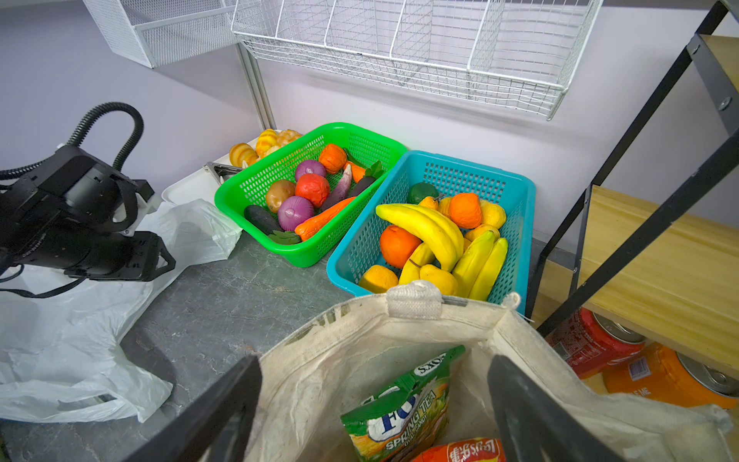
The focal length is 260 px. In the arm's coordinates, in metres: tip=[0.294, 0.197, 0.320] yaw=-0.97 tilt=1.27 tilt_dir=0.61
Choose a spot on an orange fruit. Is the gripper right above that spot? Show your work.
Orange fruit: pixel (398, 243)
Where the gripper would land: (378, 450)
Offset right in the image ≈ 0.041 m
Offset up in the image ≈ 0.267 m
Image right, in the arm's axes = (cos(yaw), sin(yaw)) = (cos(-0.97), sin(-0.97)) = (0.565, -0.825)
Image up, in the arm's axes = (-sin(yaw), cos(yaw)) = (0.825, 0.565)
Move = offset right · image right + offset up · image up = 0.041 · (0.565, -0.825) + 0.267 · (0.825, 0.565) = (0.243, 0.117) m
New position = tip + move = (0.294, 0.197) + (0.243, 0.117) = (0.537, 0.314) m
Length of the move = √(0.243² + 0.117²) = 0.270 m
Lined up (within 0.02 m)? 0.270 ≥ 0.02, so no
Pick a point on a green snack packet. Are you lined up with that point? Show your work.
Green snack packet: pixel (396, 424)
Where the gripper would land: (378, 450)
Offset right in the image ≈ 0.018 m
Offset up in the image ≈ 0.017 m
Image right, in the arm's axes = (cos(yaw), sin(yaw)) = (cos(-0.97), sin(-0.97)) = (0.565, -0.825)
Image up, in the arm's axes = (-sin(yaw), cos(yaw)) = (0.825, 0.565)
Move = offset right · image right + offset up · image up = 0.018 · (0.565, -0.825) + 0.017 · (0.825, 0.565) = (0.024, -0.005) m
New position = tip + move = (0.294, 0.197) + (0.024, -0.005) = (0.318, 0.192) m
Length of the move = √(0.024² + (-0.005)²) = 0.025 m
Lined up (within 0.02 m)? 0.025 ≥ 0.02, so no
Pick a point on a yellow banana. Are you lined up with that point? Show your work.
Yellow banana: pixel (483, 284)
Where the gripper would land: (378, 450)
Offset right in the image ≈ 0.171 m
Offset up in the image ≈ 0.198 m
Image right, in the arm's axes = (cos(yaw), sin(yaw)) = (cos(-0.97), sin(-0.97)) = (0.565, -0.825)
Image up, in the arm's axes = (-sin(yaw), cos(yaw)) = (0.825, 0.565)
Move = offset right · image right + offset up · image up = 0.171 · (0.565, -0.825) + 0.198 · (0.825, 0.565) = (0.260, -0.029) m
New position = tip + move = (0.294, 0.197) + (0.260, -0.029) = (0.554, 0.168) m
Length of the move = √(0.260² + (-0.029)²) = 0.262 m
Lined up (within 0.02 m)? 0.262 ≥ 0.02, so no
